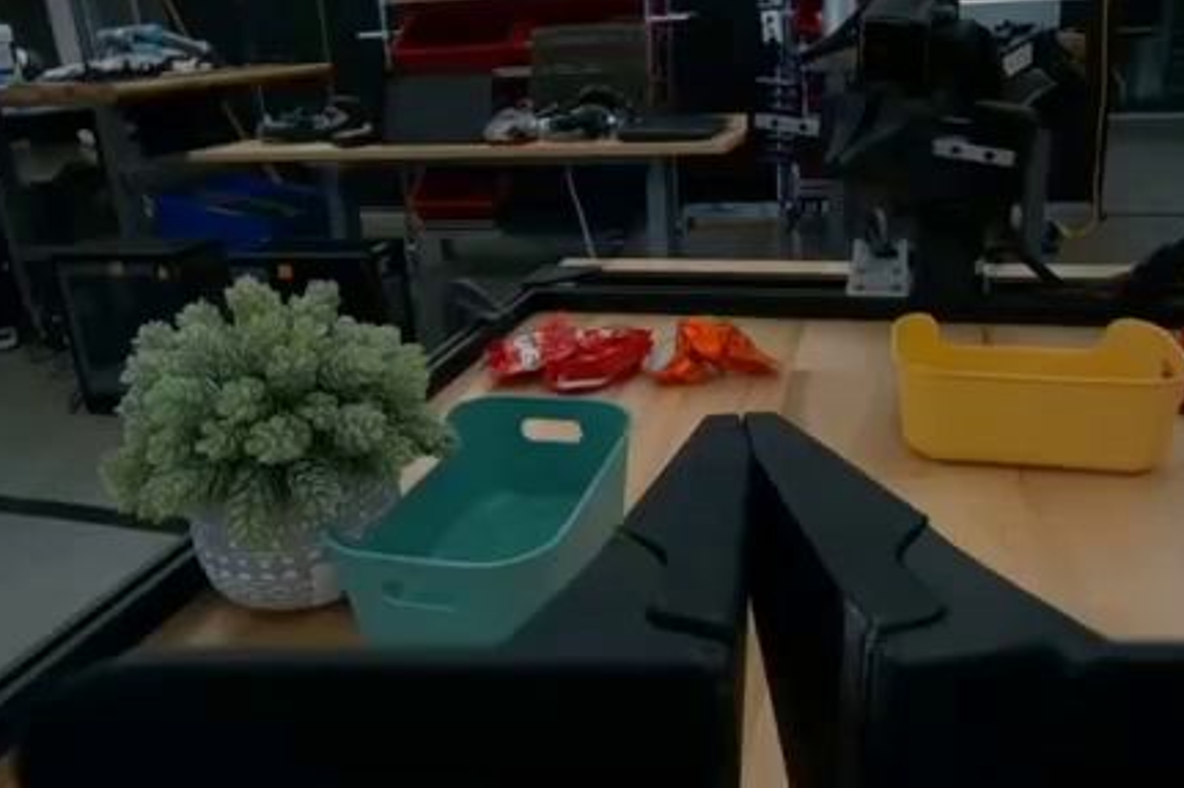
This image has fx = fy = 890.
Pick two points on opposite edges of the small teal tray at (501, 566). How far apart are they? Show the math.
Physical span ≈ 16.4 cm
Edges: (366, 638), (603, 401)
Apparent span = √((603 - 366)² + (638 - 401)²) = 335 px
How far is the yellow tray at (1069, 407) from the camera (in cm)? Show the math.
Physical span ≈ 14.3 cm
Edges: (898, 392), (1181, 396)
Apparent span = √((1181 - 898)² + (396 - 392)²) = 283 px
Depth = focal length · physical span / apparent span = 890 · 14.3 / 283 = 45.0 cm
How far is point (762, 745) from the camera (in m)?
0.320
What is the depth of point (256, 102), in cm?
387.8
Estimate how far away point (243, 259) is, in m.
2.557
